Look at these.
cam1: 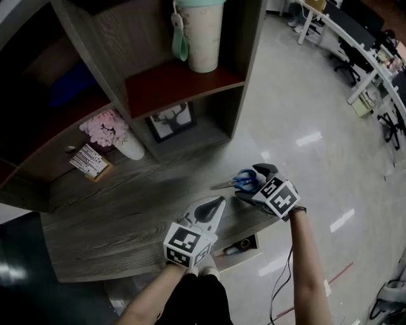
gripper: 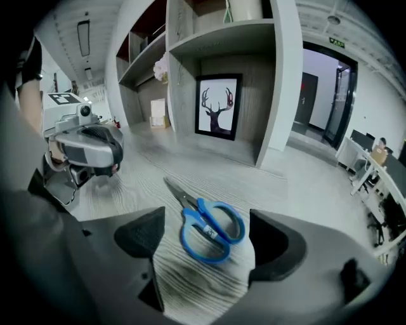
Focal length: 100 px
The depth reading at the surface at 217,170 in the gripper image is one hundred eighty-seven millimetres.
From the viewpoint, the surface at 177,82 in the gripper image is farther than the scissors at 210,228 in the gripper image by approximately one hundred twenty-four millimetres.
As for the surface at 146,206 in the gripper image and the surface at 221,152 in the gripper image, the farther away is the surface at 221,152 in the gripper image.
